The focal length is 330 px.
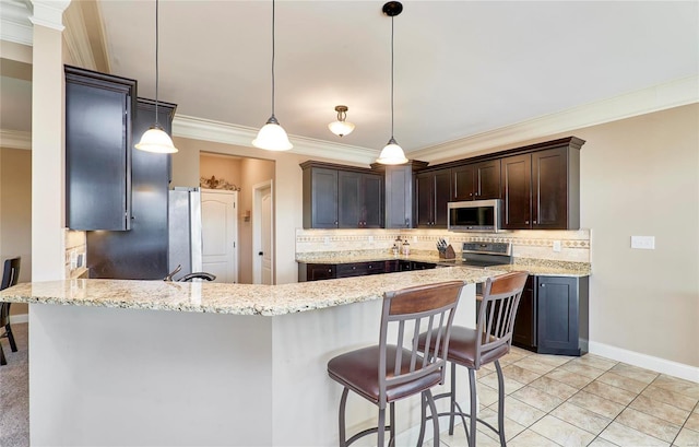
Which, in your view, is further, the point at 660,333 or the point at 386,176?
the point at 386,176

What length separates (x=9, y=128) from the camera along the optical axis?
14.4 feet

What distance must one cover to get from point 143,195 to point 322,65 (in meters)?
1.95

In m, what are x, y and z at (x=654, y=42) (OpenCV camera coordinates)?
(2.23, -1.33, 2.44)

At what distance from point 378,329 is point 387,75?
2.18 meters

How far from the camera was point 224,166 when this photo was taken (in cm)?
642

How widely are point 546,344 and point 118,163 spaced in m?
4.36

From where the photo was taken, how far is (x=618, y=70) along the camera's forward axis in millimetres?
2865

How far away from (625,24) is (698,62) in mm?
1139

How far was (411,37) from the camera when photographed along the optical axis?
237cm

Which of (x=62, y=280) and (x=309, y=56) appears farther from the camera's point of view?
(x=309, y=56)

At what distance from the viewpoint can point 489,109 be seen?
12.5 feet

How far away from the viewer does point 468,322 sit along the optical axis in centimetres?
237

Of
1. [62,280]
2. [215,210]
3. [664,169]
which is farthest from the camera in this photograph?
[215,210]

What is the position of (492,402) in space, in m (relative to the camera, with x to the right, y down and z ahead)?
(1.12, 1.40, 2.61)

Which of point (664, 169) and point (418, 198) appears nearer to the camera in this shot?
point (664, 169)

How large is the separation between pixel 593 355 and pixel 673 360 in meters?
0.64

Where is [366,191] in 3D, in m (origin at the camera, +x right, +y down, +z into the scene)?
(0.28, -0.53, 5.52)

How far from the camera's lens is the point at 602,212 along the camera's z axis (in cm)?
359

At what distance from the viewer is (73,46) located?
7.72 feet

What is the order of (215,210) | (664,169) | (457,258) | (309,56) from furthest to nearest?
(215,210)
(457,258)
(664,169)
(309,56)

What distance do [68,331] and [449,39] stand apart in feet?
9.50

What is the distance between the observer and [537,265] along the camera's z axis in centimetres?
410
